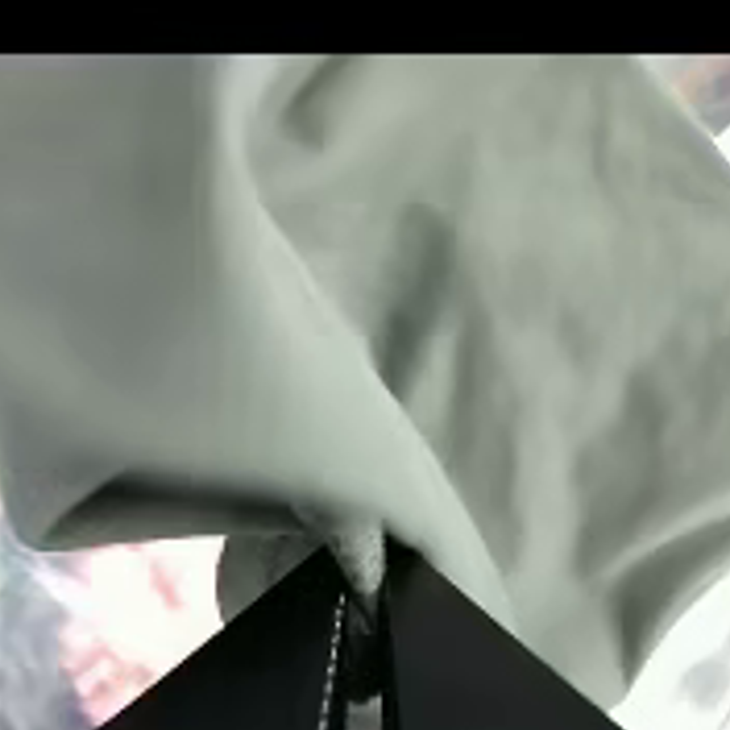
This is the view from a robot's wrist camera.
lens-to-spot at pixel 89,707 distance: 28 centimetres
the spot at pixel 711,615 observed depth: 51 centimetres
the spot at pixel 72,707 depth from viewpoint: 28 centimetres
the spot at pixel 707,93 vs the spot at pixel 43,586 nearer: The spot at pixel 43,586
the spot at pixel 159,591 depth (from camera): 29 centimetres
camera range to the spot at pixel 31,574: 26 centimetres
